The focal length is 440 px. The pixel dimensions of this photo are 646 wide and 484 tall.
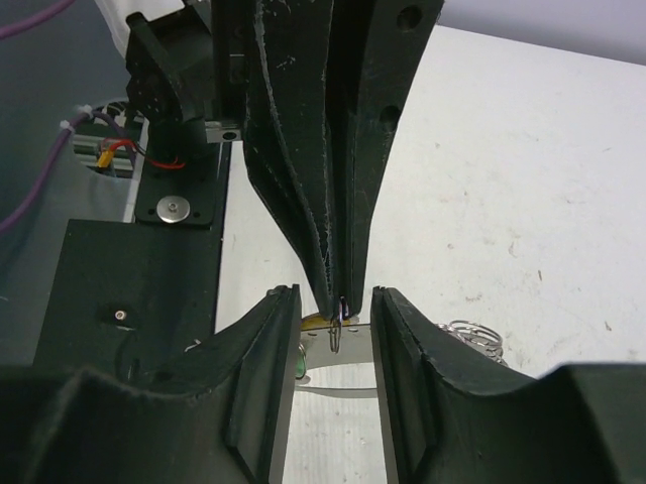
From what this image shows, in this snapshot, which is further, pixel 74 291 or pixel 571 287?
pixel 571 287

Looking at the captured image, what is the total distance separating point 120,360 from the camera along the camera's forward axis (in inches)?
14.08

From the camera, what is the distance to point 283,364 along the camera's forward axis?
11.7 centimetres

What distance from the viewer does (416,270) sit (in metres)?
0.45

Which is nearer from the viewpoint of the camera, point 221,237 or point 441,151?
point 221,237

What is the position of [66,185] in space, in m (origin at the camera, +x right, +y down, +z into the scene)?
(-0.238, -0.053, 0.416)

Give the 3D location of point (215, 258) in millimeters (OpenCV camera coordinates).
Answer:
(-99, 15, 411)

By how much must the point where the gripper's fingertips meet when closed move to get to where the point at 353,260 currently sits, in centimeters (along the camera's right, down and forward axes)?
(0.7, -1.1, 1.6)

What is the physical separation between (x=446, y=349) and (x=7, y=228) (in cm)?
42.4

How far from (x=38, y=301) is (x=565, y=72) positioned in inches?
29.04

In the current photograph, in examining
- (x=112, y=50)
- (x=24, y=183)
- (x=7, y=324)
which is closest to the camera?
(x=7, y=324)

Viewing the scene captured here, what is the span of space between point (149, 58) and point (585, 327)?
492 mm

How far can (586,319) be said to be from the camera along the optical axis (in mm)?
467

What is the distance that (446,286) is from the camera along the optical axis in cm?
45.0

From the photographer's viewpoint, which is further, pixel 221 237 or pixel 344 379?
pixel 221 237

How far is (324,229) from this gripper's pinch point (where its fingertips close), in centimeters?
2.4

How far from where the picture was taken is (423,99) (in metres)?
0.56

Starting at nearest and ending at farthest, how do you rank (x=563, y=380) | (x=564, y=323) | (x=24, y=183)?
1. (x=563, y=380)
2. (x=24, y=183)
3. (x=564, y=323)

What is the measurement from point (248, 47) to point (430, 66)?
0.51m

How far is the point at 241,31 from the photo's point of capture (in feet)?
0.47

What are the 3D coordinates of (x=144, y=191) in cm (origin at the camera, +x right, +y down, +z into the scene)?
(-16.7, -4.8, 42.1)

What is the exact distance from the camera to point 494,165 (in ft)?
1.76

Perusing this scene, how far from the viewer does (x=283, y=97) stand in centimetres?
13.5

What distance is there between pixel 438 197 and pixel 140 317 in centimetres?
33.2

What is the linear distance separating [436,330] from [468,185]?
45.0 cm

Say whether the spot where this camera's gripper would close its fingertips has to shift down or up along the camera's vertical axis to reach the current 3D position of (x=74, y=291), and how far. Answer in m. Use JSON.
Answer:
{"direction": "down", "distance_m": 0.024}

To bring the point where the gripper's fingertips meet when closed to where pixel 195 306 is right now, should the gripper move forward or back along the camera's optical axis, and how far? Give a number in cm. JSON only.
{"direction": "forward", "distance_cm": 23.9}
